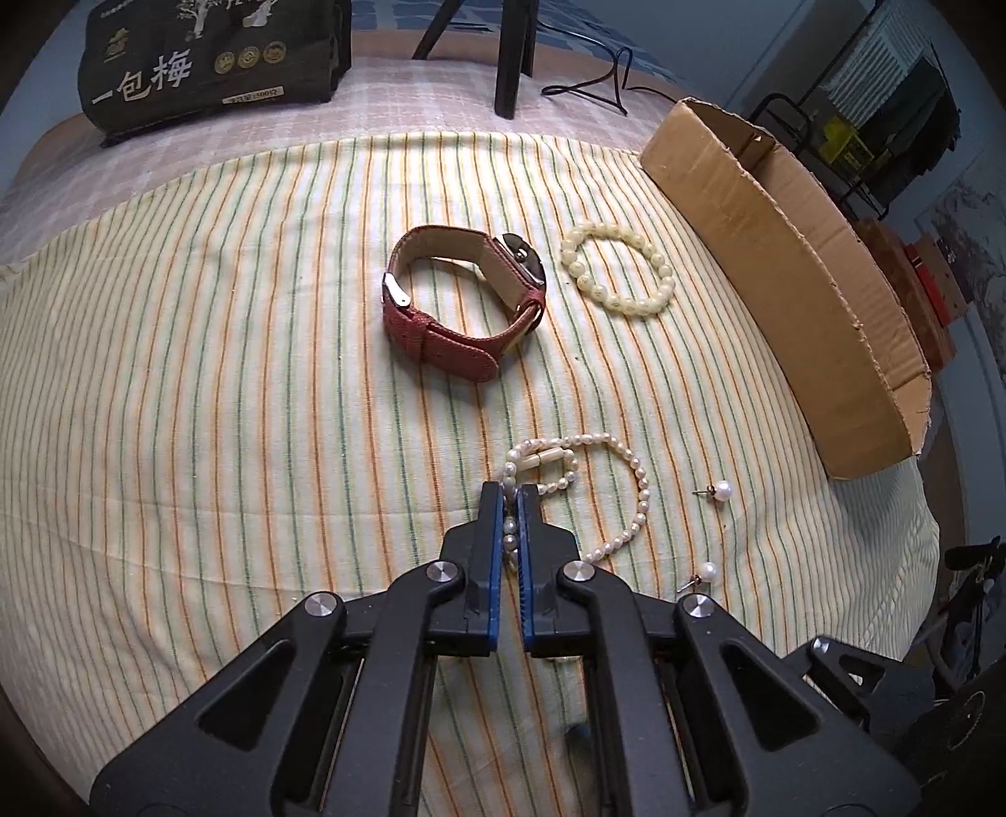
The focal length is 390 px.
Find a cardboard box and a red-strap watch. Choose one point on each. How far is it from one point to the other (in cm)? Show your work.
Cardboard box: at (833, 322), depth: about 14.0 cm
Red-strap watch: at (508, 265), depth: about 13.7 cm
Difference in the image plane: about 16.4 cm
Depth difference = 14.0 - 13.7 = 0.3 cm
Total distance = sqrt(difference in the image plane^2 + depth difference^2) = sqrt(16.4^2 + 0.3^2) = 16.4 cm
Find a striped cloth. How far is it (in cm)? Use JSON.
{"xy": [221, 444], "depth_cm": 10.3}
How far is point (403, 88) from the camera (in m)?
0.208
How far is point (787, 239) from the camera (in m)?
0.147
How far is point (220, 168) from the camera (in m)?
0.140
